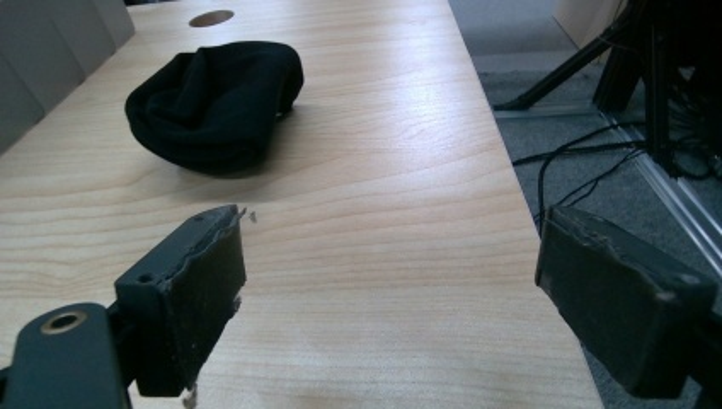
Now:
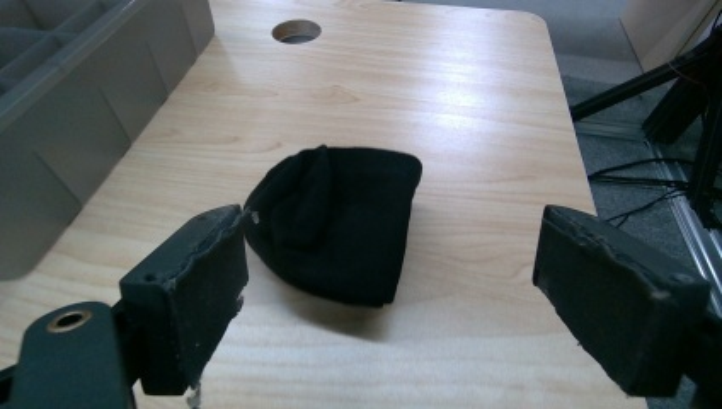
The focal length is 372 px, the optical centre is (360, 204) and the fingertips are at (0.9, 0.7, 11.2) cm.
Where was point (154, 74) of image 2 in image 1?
[65, 53]
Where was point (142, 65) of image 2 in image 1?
[48, 41]
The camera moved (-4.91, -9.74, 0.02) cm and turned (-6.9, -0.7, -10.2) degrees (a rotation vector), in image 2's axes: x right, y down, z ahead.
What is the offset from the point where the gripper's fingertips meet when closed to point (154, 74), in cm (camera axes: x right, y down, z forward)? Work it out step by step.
Match in image 1: (65, 53)
Lens distortion: small
Without the rotation = (65, 53) rotated by (6.9, 0.7, 10.2) degrees = (90, -54)
Shift in y = -54 - 74 = -128 px
Pixels from centre = -54 - 204 = -258 px
Depth = (focal length * move down - pixels from centre * move ahead) / shift = (372 * (-9.74) - (-258) * 0.02) / (-128) = (-3623.28 - (-5.16)) / (-128) = -3618.12 / (-128) = 28.3 cm
Right of the camera ≈ -15.9 cm
Down from the camera ≈ -10.0 cm
From the fingertips = (right, down, depth) - fingertips = (-15.9, -10.0, 28.3) - (0.9, 0.7, 11.2) = (-16.8, -10.7, 17.1) cm
Is that point where the fingertips would close? no
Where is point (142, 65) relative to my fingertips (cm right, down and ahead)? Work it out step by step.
Match in image 1: (48, 41)
Lens distortion: small
Without the rotation = (48, 41) rotated by (6.9, 0.7, 10.2) degrees = (73, -71)
Shift in y = -71 - 65 = -136 px
Pixels from centre = -71 - 204 = -275 px
Depth = (focal length * move down - pixels from centre * move ahead) / shift = (372 * (-9.74) - (-275) * 0.02) / (-136) = (-3623.28 - (-5.5)) / (-136) = -3617.78 / (-136) = 26.6 cm
Right of the camera ≈ -15.8 cm
Down from the camera ≈ -10.0 cm
From the fingertips = (right, down, depth) - fingertips = (-15.8, -10.0, 26.6) - (0.9, 0.7, 11.2) = (-16.7, -10.7, 15.4) cm
Is that point where the fingertips would close? no
